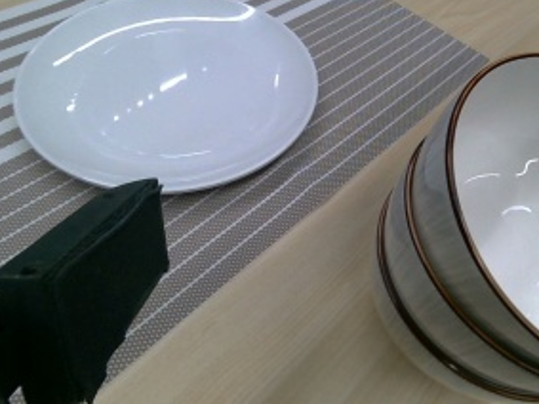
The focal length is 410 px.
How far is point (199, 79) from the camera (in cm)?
31.0
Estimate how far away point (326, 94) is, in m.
0.33
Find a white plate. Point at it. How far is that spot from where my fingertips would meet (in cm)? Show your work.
Where the fingertips would meet: pixel (353, 202), depth ≈ 11.4 cm
White plate: pixel (168, 80), depth ≈ 30.4 cm
Forward = object depth - fingertip depth = 30.4 - 11.4 = 19.0 cm
Right of the fingertips ≈ -12.0 cm
Down from the fingertips ≈ -7.7 cm
Total distance = sqrt(forward^2 + right^2 + down^2) = sqrt(19.0^2 + (-12.0)^2 + (-7.7)^2) = 23.8 cm
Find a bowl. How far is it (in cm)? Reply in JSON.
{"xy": [532, 132], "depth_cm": 18.3}
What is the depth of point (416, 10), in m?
0.41
